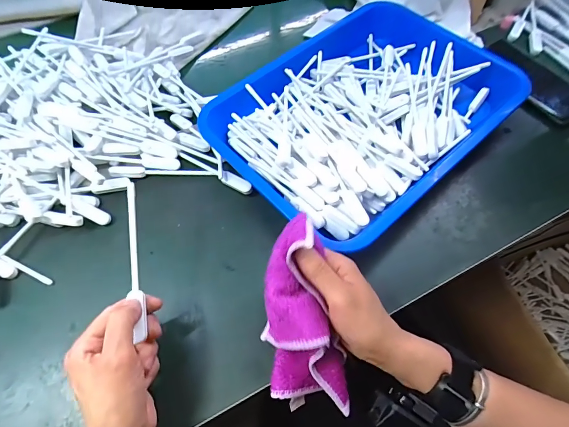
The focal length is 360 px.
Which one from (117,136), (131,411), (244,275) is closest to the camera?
(131,411)

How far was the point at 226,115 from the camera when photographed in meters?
0.457

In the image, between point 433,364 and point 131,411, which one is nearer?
point 131,411

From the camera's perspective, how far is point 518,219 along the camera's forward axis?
42.0 centimetres

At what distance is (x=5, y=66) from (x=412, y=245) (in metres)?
0.586

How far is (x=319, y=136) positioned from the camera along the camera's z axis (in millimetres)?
438

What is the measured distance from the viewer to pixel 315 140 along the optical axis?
43.4cm

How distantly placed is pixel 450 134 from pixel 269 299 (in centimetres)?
30.7

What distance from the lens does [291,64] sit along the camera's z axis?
494 millimetres

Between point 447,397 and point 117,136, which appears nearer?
point 447,397

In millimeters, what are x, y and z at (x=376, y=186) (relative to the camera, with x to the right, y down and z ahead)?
(104, -30, 411)

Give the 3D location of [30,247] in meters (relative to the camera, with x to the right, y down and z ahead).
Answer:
(-0.289, 0.038, 0.417)

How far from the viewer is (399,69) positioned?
0.493 m

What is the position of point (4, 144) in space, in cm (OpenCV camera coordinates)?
(-32.7, -8.0, 42.8)

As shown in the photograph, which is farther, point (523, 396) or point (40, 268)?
point (40, 268)

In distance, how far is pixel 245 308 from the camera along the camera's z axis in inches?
15.10

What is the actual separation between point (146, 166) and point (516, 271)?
39.02 inches

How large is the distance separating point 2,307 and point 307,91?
430mm

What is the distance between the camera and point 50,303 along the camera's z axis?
1.270 feet

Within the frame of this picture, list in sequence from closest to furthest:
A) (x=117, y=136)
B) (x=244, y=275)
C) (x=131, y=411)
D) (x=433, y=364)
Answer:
(x=131, y=411) → (x=433, y=364) → (x=244, y=275) → (x=117, y=136)

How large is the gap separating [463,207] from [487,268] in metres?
0.400

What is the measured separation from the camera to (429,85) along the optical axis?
18.40 inches

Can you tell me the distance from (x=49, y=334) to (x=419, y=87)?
1.694 ft
